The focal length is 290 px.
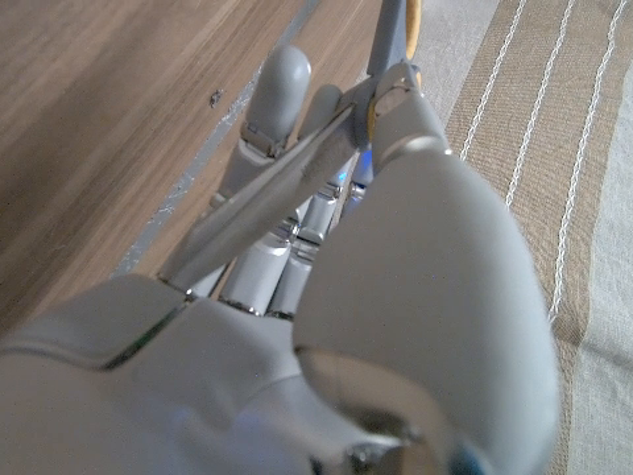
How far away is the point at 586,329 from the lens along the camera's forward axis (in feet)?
1.531

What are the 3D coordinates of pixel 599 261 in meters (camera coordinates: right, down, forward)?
(0.517, 0.042, 0.515)

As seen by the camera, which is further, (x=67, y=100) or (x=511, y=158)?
(x=511, y=158)

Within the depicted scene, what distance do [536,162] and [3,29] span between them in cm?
74.7

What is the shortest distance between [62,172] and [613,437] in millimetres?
734

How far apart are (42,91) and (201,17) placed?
124mm

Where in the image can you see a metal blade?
(282, 198)

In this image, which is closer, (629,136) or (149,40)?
(149,40)

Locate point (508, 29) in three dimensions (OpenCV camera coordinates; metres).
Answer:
(0.478, -0.476, 0.727)

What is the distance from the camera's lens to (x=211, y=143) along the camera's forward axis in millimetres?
304

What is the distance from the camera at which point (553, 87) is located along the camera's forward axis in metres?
0.659

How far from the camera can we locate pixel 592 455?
0.421 metres

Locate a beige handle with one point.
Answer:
(412, 27)

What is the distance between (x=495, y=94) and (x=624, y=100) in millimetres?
285

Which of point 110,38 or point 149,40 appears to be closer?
point 110,38

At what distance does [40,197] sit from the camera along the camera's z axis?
17.9cm

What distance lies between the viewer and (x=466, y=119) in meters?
0.636

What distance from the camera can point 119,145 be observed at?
0.213 meters

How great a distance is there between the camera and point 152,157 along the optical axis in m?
0.243
